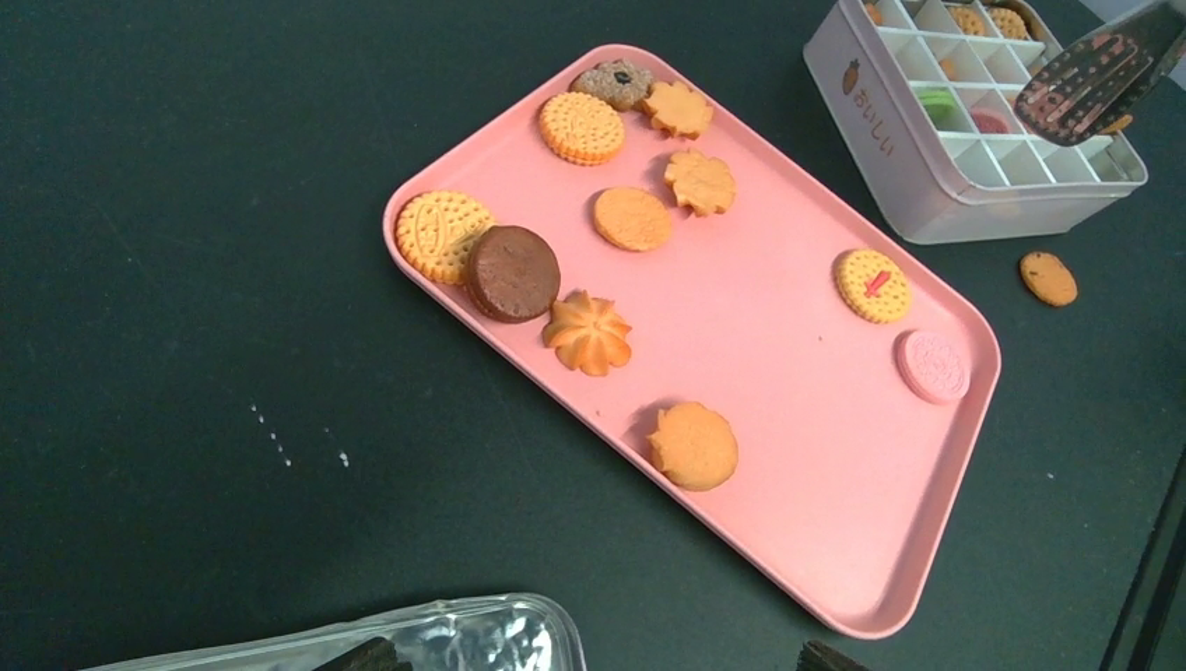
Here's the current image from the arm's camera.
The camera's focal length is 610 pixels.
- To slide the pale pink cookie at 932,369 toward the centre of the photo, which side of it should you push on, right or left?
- right
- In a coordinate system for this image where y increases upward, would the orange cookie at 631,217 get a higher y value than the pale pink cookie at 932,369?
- yes
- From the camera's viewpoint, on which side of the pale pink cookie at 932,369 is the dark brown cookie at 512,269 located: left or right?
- left
